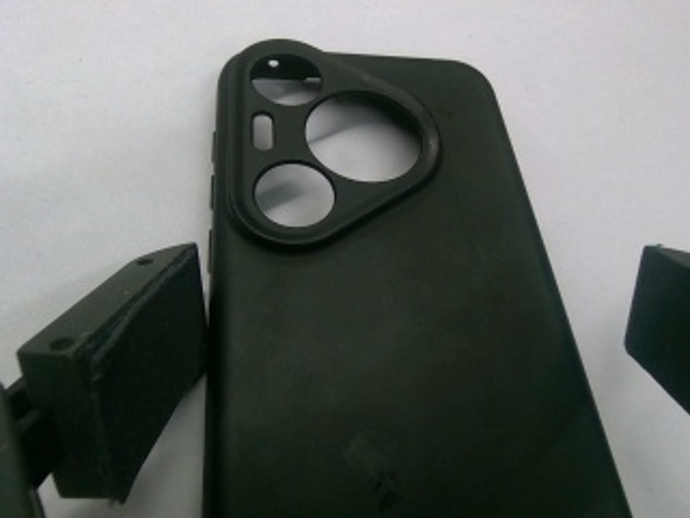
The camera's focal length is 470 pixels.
Estimate the true distance between point (42, 251) and the black case at (384, 324). -> 7.8 centimetres.
Estimate the true distance between point (637, 443) and point (154, 363). -> 10.3 centimetres.
Estimate the true distance between point (434, 251) and point (320, 417). -> 4.5 centimetres.
